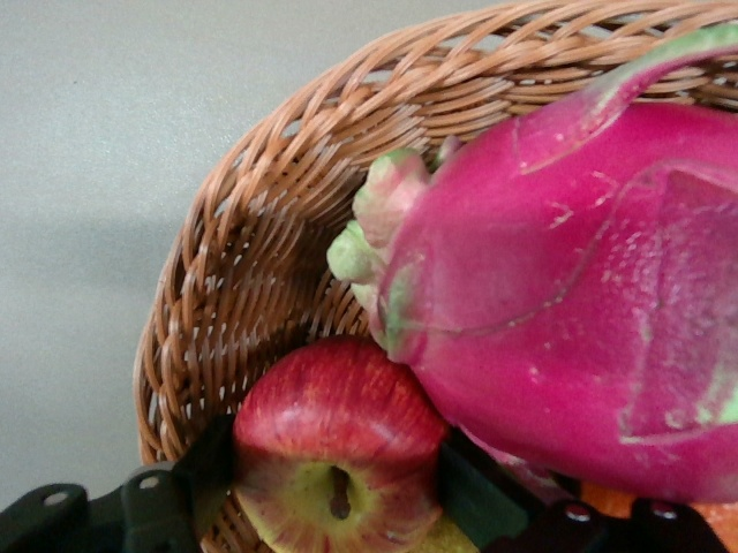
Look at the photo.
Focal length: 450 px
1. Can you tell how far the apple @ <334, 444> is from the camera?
~5 in
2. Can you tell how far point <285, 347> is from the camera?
~7 in
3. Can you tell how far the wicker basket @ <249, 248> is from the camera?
~6 in
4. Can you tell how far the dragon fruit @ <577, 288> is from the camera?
~4 in
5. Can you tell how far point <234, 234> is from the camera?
~6 in
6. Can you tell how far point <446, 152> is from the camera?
~5 in
